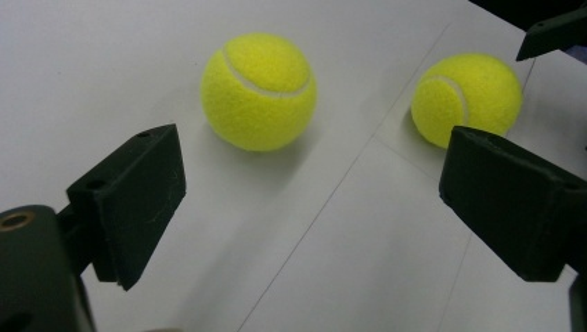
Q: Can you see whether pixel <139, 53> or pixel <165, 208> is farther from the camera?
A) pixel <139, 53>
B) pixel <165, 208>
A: A
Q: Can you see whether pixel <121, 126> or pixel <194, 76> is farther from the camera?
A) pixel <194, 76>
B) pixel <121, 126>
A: A
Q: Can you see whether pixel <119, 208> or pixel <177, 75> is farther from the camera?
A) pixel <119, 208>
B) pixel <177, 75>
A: B
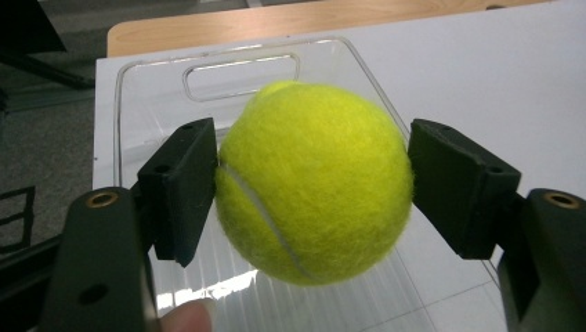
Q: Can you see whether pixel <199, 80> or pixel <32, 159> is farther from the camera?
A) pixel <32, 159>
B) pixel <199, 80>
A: A
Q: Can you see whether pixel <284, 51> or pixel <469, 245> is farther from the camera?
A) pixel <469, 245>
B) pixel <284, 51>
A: B
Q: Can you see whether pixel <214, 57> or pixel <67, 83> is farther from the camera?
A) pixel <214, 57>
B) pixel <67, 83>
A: B
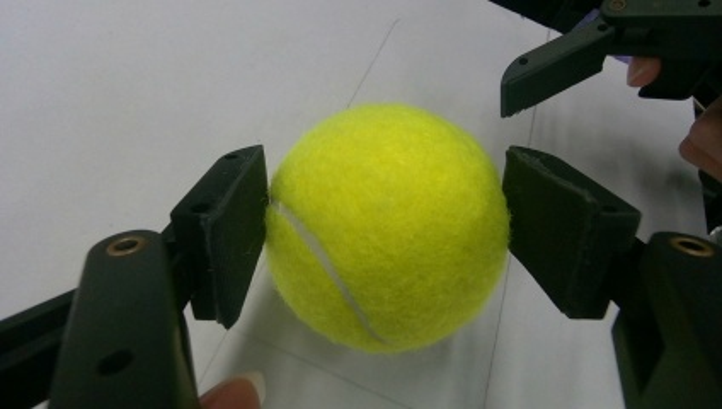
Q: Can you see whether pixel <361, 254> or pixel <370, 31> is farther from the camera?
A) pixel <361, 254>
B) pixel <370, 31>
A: B
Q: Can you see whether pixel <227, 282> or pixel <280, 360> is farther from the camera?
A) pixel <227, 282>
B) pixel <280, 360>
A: B
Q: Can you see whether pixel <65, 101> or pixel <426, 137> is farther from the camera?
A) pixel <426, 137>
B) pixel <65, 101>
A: B
